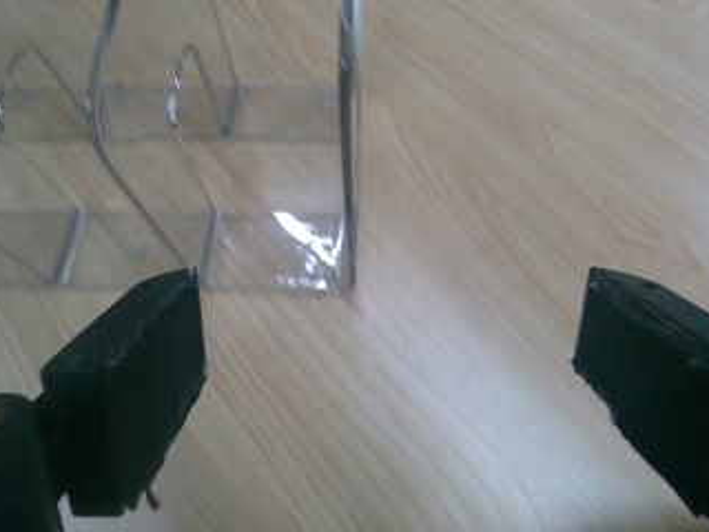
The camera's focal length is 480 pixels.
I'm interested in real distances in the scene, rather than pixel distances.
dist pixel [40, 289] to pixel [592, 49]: 369 mm
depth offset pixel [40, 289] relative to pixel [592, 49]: -68 mm
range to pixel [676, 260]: 254 mm
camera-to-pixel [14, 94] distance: 316 mm
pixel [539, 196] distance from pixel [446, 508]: 171 mm
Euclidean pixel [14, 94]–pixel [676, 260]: 417 mm
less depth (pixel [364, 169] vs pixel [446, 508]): Pixel [446, 508]
